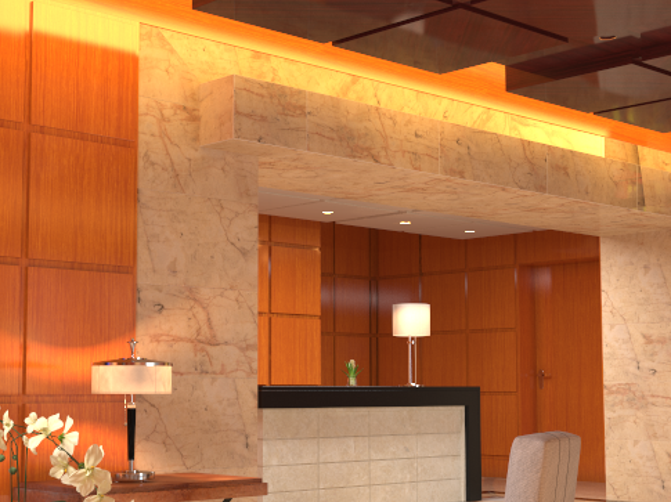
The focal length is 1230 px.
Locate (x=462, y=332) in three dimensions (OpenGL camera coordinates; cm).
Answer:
(166, -107, -1608)

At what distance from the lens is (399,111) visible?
9.07 m

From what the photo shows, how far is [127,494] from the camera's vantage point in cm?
645

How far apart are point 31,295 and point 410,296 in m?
10.0

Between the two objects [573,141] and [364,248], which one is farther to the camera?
[364,248]

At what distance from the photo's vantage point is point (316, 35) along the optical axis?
7536mm

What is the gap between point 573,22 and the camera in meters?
7.34

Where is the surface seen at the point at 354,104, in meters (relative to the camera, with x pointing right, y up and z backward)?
(0.14, 1.04, -8.74)

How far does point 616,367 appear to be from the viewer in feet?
42.2

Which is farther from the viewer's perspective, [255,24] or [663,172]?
[663,172]

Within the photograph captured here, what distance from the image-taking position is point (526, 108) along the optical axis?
10756 mm

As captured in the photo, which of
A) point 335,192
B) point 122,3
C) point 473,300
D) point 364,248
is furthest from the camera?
point 364,248

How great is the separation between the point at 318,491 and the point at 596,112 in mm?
4056

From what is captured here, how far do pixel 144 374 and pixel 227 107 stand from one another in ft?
6.89

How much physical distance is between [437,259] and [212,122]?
870 centimetres

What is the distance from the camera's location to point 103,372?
6701 mm

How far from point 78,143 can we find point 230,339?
5.61ft

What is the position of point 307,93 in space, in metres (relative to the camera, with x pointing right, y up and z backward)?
(-0.19, 1.08, -8.42)

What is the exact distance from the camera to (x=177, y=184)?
26.3 ft

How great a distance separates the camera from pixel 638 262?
1278 cm

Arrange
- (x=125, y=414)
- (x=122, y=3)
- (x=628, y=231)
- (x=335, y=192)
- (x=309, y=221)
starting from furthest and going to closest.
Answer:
(x=309, y=221) → (x=628, y=231) → (x=335, y=192) → (x=122, y=3) → (x=125, y=414)

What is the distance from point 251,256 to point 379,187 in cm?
181

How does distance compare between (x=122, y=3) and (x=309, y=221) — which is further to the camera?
(x=309, y=221)
